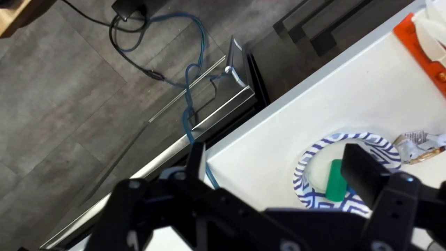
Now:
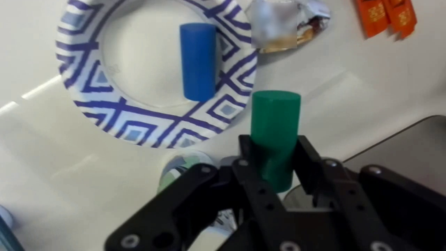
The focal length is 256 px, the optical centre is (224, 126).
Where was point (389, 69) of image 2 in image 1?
out of view
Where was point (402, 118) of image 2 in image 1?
out of view
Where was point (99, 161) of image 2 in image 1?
hidden
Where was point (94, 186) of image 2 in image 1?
hidden
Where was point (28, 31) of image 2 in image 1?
[275, 165]
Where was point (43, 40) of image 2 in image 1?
[281, 168]
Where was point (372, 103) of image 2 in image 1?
out of view
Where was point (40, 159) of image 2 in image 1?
hidden
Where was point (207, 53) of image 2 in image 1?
hidden
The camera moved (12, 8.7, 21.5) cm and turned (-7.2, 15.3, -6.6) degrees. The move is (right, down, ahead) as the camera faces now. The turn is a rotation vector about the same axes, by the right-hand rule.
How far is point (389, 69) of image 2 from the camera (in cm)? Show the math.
In image 1: out of view, so can't triangulate
Estimated depth ≈ 27.2 cm
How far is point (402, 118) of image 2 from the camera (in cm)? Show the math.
In image 1: out of view, so can't triangulate
Estimated depth ≈ 31.3 cm
